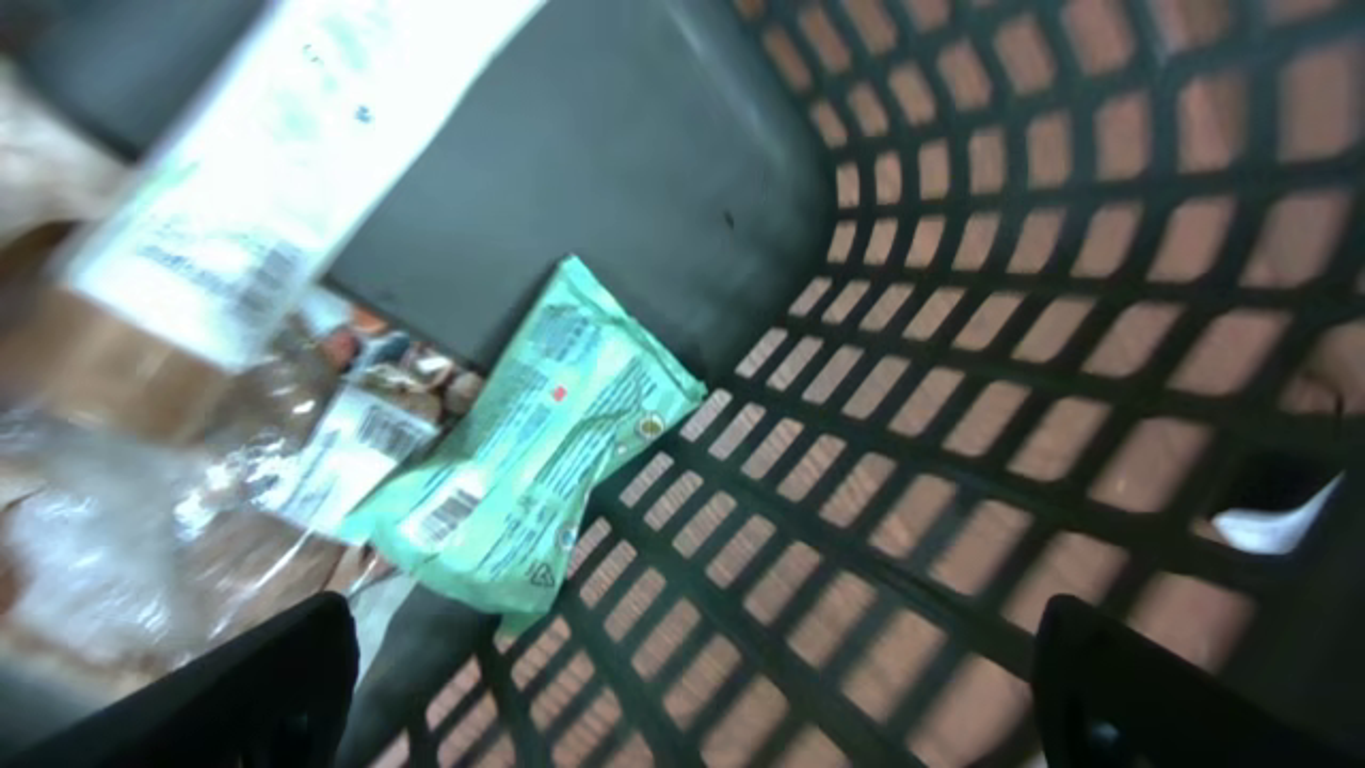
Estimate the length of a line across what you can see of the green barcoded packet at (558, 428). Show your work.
True size ≈ 12.6 cm
Endpoints: (427, 586), (643, 328)
Size in pixels = √((643 − 427)² + (586 − 328)²) = 336 px
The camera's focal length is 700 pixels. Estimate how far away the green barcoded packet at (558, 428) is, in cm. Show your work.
Distance from the camera = focal length × true size ÷ size in pixels = 700 × 12.6 ÷ 336 = 26.2 cm
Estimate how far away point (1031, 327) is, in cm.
21.1
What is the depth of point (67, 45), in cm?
20.2
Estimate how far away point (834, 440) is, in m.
0.232
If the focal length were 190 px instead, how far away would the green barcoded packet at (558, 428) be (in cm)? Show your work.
Distance from the camera = focal length × true size ÷ size in pixels = 190 × 12.6 ÷ 336 = 7.1 cm
